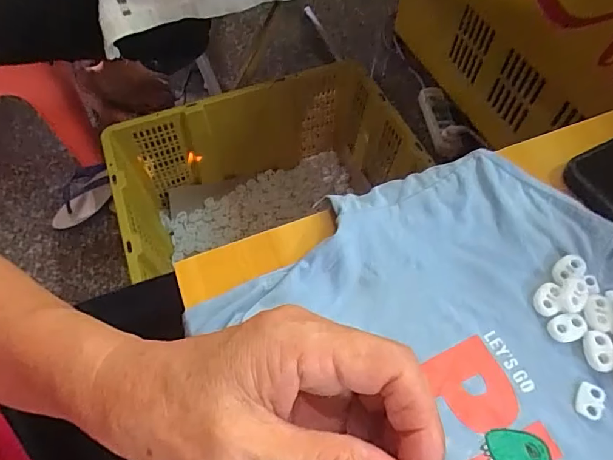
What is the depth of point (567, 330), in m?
0.265
